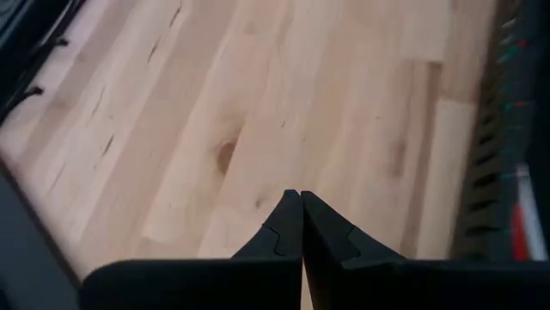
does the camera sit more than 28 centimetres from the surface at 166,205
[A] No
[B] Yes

[A] No

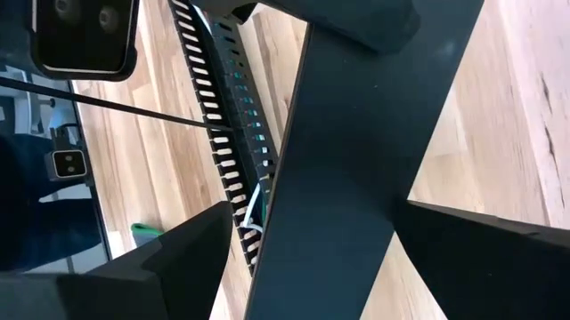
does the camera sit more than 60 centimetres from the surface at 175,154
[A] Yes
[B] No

[B] No

